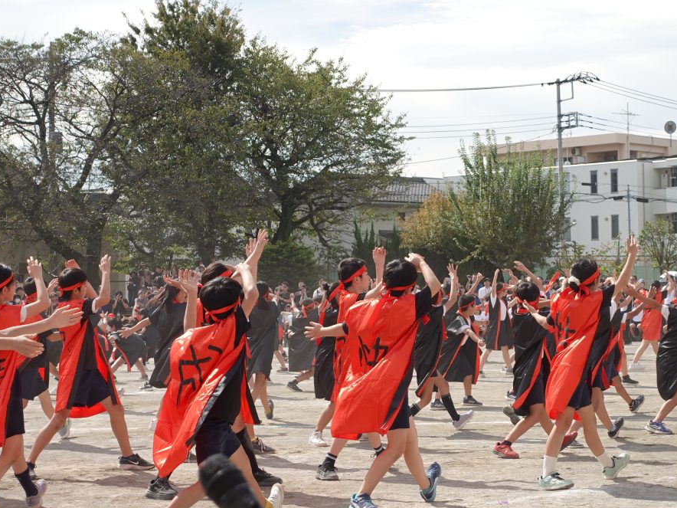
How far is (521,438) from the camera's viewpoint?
34.8ft

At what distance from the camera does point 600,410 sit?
9888mm

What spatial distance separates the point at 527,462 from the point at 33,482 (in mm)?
4376

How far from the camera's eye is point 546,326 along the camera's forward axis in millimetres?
8403

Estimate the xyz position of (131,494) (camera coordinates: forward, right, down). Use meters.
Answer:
(7.64, -1.62, 1.88)

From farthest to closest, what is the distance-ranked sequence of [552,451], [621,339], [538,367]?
[621,339] → [538,367] → [552,451]

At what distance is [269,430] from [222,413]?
18.9 feet

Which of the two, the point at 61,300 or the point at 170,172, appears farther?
the point at 170,172

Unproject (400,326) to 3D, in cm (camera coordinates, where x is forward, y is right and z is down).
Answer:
(682, 43, 51)

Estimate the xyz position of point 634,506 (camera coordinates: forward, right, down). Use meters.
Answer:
(6.88, 2.10, 1.79)

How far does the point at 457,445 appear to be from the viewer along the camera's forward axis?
10.2 meters

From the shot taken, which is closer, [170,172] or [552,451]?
[552,451]

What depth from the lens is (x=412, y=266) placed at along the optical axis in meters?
7.03

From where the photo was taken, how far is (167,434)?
5.87 meters

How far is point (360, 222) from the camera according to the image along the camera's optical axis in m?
43.2

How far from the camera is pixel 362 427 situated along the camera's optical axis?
22.2ft

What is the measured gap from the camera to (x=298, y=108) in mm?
37881

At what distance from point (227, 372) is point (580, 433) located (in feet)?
20.9

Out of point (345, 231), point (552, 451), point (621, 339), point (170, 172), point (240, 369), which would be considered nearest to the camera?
point (240, 369)

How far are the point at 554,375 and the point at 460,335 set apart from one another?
5.25 m

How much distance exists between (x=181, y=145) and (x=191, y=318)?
92.2ft

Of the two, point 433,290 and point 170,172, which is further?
point 170,172

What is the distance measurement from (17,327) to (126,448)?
3716 millimetres
